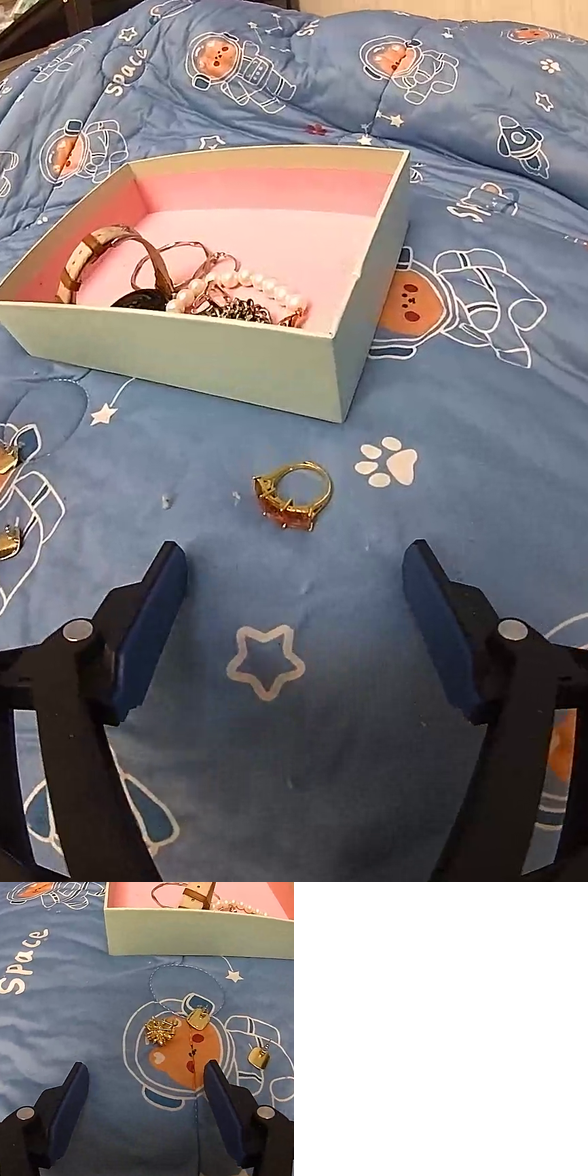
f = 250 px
| depth at the spot at column 222, row 982 (cm) | 18 |
| farther from camera (the spot at column 271, row 1138 vs the spot at column 130, row 1014) | spot at column 130, row 1014 |
| measured depth of the spot at column 112, row 959 (cm) | 18 |
| depth order the spot at column 289, row 1127 vs the spot at column 211, row 922 - farther | spot at column 211, row 922 |
| distance between the spot at column 130, row 1014 and the spot at column 112, row 959 (cm) | 5 |
| the spot at column 265, row 936 → the spot at column 271, row 1138 length (cm) | 16 |
